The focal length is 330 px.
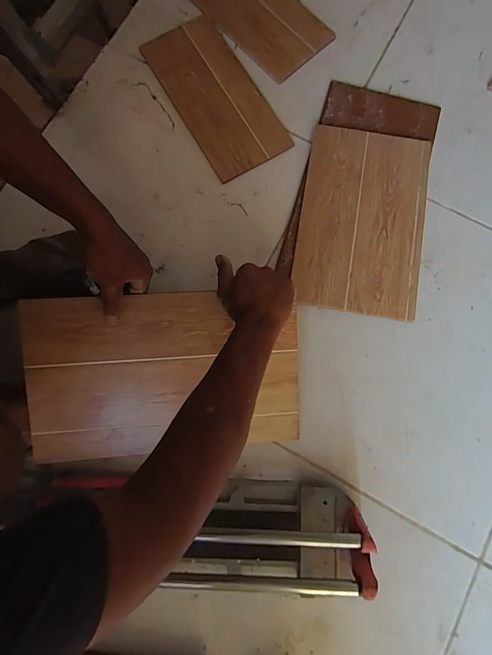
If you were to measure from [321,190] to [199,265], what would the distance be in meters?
0.26

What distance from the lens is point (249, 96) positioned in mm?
587

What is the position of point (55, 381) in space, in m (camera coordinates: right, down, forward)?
(-0.275, 0.071, 0.511)

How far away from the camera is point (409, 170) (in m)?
0.55

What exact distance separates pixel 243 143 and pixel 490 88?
1.639ft

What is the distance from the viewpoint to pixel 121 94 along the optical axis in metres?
0.61

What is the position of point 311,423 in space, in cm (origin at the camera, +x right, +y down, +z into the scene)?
(10.8, 14.8, 57.0)

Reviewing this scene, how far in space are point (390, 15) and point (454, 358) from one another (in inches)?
27.40

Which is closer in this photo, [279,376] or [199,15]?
[279,376]

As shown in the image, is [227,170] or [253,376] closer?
[253,376]

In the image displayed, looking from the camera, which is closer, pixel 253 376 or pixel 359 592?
pixel 253 376

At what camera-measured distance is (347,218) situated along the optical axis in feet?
1.84

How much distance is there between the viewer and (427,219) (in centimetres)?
56.9

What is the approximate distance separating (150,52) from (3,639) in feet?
2.68

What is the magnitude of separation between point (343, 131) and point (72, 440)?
0.69 metres

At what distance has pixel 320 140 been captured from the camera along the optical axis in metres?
0.57

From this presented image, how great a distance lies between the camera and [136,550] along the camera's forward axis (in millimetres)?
285

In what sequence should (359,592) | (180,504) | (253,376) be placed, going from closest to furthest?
1. (180,504)
2. (253,376)
3. (359,592)

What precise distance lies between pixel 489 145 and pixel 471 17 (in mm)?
295

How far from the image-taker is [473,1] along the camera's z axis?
0.60 meters

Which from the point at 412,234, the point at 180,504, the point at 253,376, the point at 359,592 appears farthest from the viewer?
the point at 412,234

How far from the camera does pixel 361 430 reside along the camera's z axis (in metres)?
0.57

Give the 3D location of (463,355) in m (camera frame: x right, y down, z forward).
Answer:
(0.369, 0.040, 0.565)
